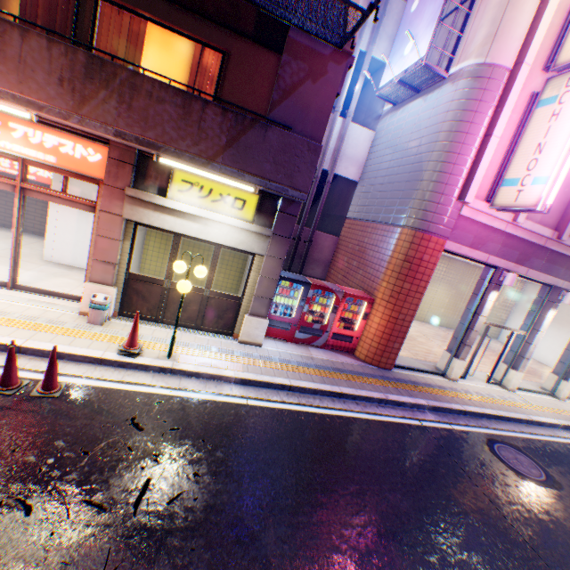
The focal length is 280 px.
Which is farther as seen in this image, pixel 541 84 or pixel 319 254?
pixel 319 254

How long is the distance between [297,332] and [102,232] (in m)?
5.95

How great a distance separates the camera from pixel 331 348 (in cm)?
966

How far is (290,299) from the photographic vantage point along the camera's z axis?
8.88 meters

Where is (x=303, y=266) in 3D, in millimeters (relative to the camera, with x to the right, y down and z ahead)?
(814, -814, 12711)

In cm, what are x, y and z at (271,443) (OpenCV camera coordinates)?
(-25, 289, 520)

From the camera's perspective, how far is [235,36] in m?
6.48

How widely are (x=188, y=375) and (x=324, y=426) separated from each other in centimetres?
315

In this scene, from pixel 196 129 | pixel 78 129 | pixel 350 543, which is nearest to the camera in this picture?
pixel 350 543

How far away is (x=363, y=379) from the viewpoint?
8.24m

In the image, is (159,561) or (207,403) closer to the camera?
(159,561)

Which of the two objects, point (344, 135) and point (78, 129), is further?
point (344, 135)

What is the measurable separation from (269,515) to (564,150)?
952 centimetres

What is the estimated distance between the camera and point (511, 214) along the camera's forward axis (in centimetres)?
856

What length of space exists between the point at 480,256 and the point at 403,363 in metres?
4.43

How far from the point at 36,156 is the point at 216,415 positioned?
664cm

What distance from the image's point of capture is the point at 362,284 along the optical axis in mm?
10305

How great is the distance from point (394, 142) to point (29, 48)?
33.3ft

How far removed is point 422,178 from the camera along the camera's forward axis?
8.51 metres

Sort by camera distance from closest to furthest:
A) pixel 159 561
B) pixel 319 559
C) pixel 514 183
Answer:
pixel 159 561 → pixel 319 559 → pixel 514 183

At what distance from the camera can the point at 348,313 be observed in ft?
31.2

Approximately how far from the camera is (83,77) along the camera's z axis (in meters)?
5.10

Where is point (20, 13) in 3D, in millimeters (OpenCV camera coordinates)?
(-5687, -5821, 6117)
